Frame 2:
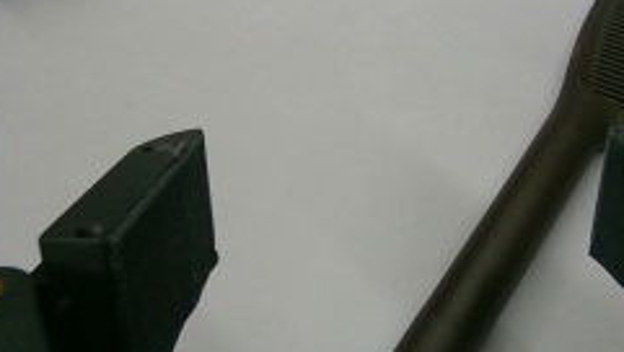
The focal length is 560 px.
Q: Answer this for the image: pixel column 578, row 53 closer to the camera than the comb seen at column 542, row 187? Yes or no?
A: No
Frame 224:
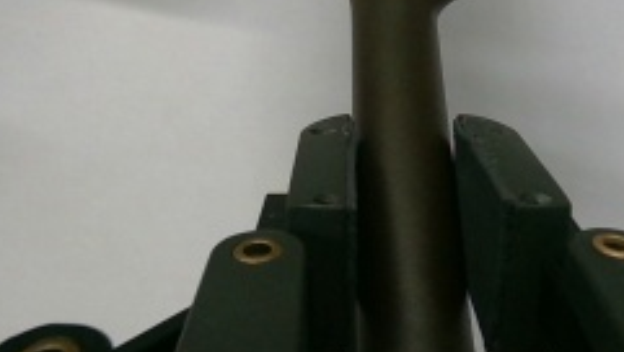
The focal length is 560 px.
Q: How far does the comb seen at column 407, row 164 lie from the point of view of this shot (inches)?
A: 3.5 in
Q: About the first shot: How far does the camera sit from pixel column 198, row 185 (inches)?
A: 3.8 in
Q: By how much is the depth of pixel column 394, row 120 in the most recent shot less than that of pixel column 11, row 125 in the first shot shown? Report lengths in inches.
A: 7.3 in
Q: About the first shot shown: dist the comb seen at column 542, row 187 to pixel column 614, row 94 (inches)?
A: 1.8 in
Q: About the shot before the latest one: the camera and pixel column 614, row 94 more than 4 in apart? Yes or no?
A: Yes
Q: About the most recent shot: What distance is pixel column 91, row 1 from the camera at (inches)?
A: 10.8 in
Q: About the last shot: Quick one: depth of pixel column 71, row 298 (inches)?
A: 7.4 in
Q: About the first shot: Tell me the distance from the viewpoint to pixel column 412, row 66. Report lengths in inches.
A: 8.6 in
